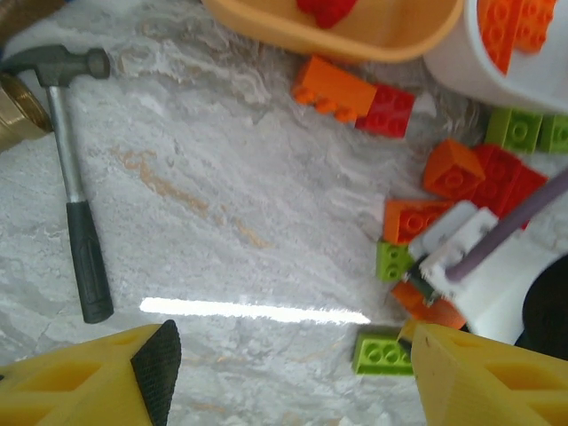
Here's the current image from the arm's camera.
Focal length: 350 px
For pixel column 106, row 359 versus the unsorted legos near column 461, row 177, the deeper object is the unsorted legos near column 461, row 177.
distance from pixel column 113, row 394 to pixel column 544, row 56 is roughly 365 millimetres
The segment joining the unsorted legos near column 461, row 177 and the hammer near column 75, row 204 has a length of 267 millimetres.
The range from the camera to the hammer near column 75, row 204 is 213 millimetres.
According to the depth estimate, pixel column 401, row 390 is 312 millimetres from the camera.
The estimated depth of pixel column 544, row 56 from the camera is 283 millimetres.
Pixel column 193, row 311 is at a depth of 255 millimetres.
